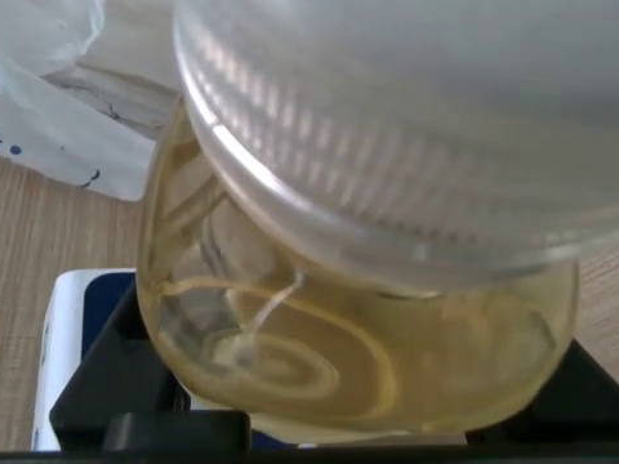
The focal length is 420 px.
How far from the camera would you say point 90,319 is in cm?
17.5

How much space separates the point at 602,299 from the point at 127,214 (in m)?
0.350

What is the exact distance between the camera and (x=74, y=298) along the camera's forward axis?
0.579 feet

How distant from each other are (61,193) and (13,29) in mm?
99

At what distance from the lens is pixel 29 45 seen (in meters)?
0.220

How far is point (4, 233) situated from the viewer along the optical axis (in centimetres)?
22.9

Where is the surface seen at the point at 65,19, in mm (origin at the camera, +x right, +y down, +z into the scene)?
(-146, -127, 237)

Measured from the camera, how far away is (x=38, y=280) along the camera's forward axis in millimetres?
225

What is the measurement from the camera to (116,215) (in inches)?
10.84

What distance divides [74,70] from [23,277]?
0.129 meters

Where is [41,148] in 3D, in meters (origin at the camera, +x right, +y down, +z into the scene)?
(-0.163, -0.051, 0.241)

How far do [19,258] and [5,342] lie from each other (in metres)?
0.051

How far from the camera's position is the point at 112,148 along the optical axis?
0.234 meters

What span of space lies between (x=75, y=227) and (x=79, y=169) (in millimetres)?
37

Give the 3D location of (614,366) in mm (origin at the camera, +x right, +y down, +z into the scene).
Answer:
(215, 96, 317)

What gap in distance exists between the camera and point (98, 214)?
268 millimetres

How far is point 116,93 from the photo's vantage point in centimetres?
29.0
